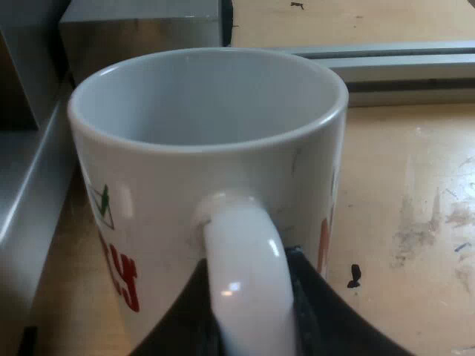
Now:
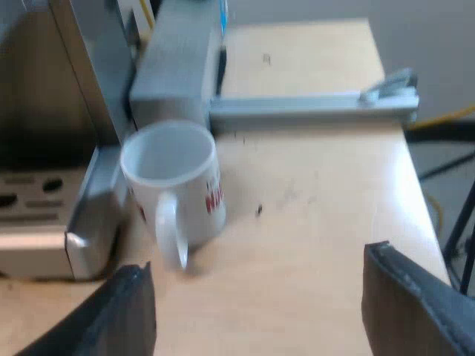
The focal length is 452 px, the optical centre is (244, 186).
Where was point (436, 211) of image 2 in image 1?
hidden
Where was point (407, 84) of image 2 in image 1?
out of view
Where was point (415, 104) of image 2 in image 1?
out of view
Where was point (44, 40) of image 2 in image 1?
out of view
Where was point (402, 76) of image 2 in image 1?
out of view
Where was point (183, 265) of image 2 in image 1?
out of view
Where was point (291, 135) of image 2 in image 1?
[374, 123]
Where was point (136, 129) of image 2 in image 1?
hidden
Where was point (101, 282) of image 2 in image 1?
out of view
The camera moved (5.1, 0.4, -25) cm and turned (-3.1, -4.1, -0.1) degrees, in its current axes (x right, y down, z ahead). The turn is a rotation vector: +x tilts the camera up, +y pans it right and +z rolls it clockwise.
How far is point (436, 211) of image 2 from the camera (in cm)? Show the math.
Same point in image 1: hidden, so can't triangulate
Estimated depth ≈ 147.2 cm
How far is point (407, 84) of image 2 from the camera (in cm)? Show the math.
Same point in image 1: out of view, so can't triangulate
Estimated depth ≈ 54.2 cm
